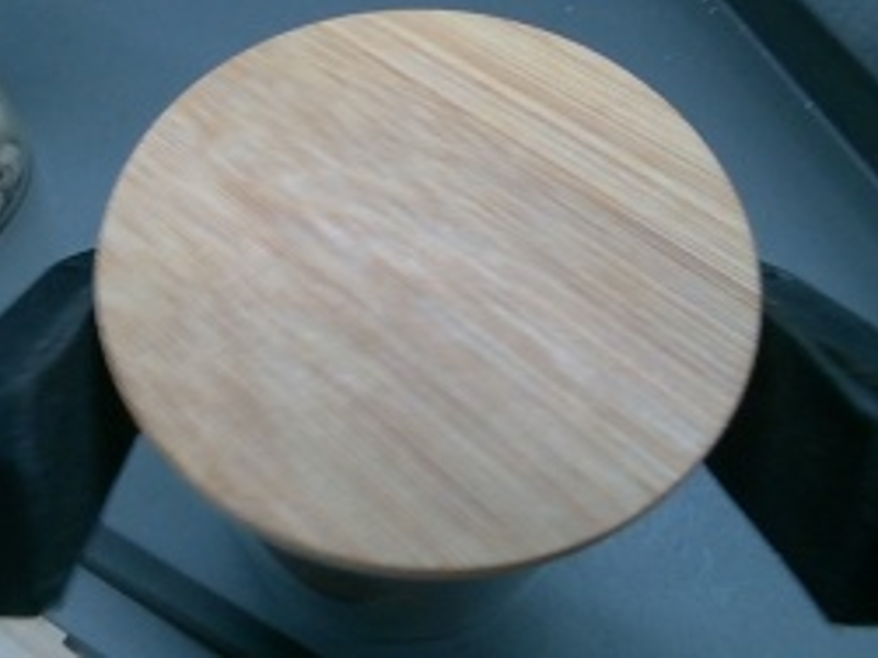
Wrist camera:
- Am I right that the round bamboo lid near (428, 274) is wider than 5.4 inches?
- Nope.
